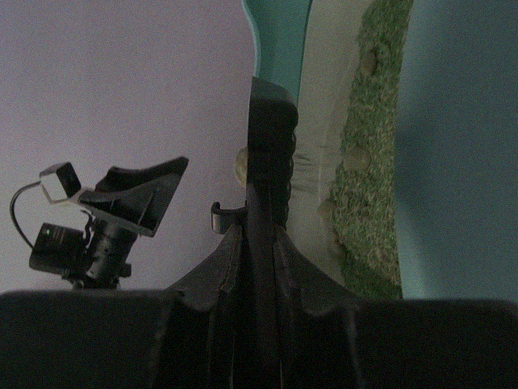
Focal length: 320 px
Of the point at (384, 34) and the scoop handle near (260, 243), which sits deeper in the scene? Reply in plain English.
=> the point at (384, 34)
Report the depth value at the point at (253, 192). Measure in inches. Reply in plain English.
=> Roughly 6 in from the viewpoint.
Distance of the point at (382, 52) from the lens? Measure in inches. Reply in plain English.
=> 14 in or so.
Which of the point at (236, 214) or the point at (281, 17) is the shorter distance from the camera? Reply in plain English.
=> Pretty sure it's the point at (236, 214).
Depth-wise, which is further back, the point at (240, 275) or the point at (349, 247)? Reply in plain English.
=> That would be the point at (349, 247).
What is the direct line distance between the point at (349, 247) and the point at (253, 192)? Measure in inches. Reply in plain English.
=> It's about 11 in.
